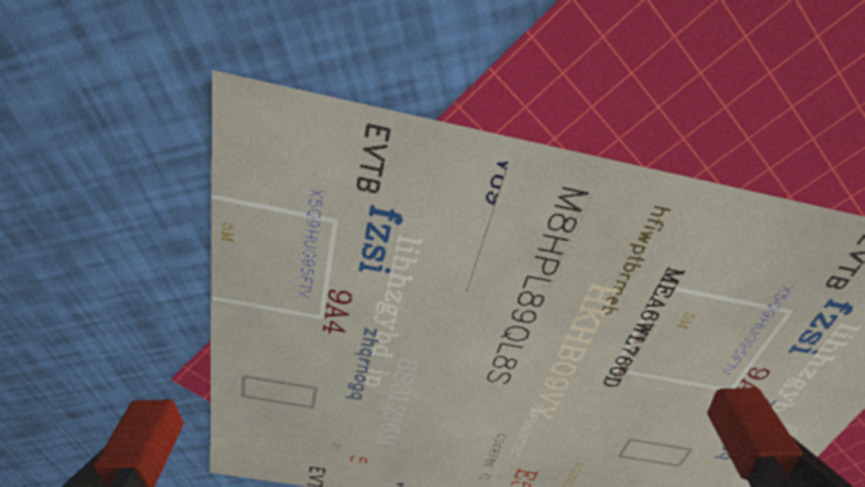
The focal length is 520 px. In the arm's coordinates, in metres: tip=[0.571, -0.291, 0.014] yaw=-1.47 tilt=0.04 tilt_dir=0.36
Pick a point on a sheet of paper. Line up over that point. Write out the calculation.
Sheet of paper: at (503, 306)
Going straight down, the gripper lands at: (441, 196)
Gap right in the image ~ 0.024 m
Gap up in the image ~ -0.051 m
Image right, in the arm's axes = (cos(yaw), sin(yaw)) = (cos(-1.47), sin(-1.47)) = (0.101, -0.995)
Image up, in the arm's axes = (-sin(yaw), cos(yaw)) = (0.995, 0.101)
Move = gap right * image right + gap up * image up = 0.024 * (0.101, -0.995) + (-0.051) * (0.995, 0.101) = (-0.048, -0.029) m
New position = tip + move = (0.571, -0.291) + (-0.048, -0.029) = (0.523, -0.320) m
Distance to move = sqrt((-0.048)**2 + (-0.029)**2) = 0.056 m
Already lined up (within 0.02 m)? 0.056 >= 0.02, so no
